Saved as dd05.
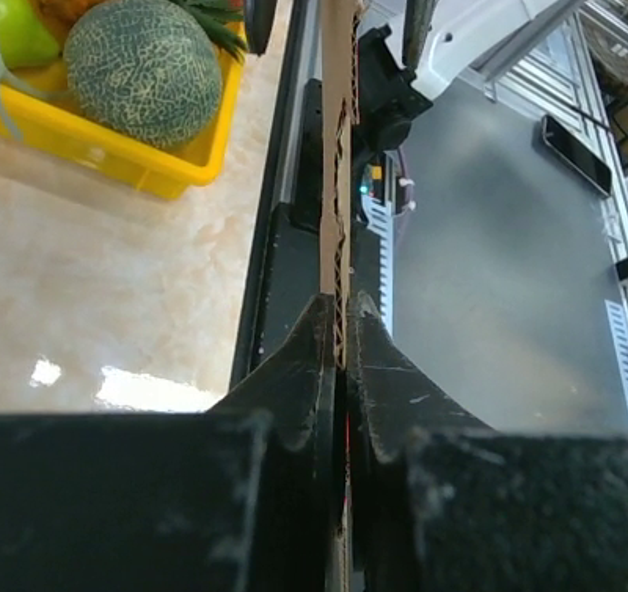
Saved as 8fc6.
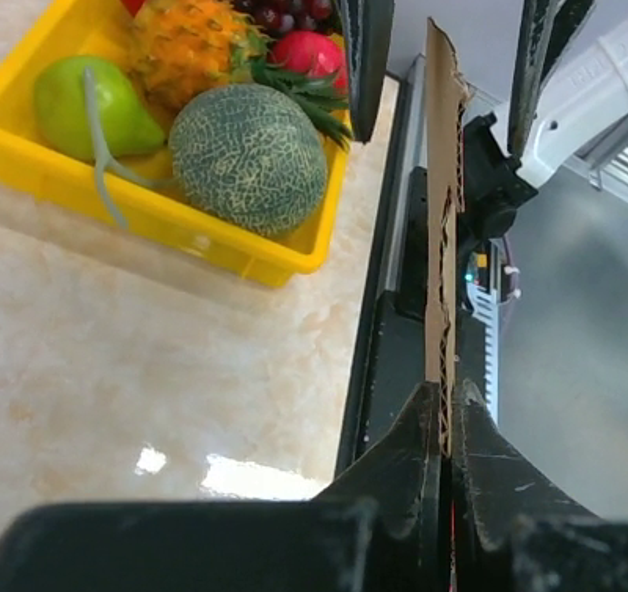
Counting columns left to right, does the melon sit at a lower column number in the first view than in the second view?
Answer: Yes.
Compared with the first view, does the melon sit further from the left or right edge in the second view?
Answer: Left.
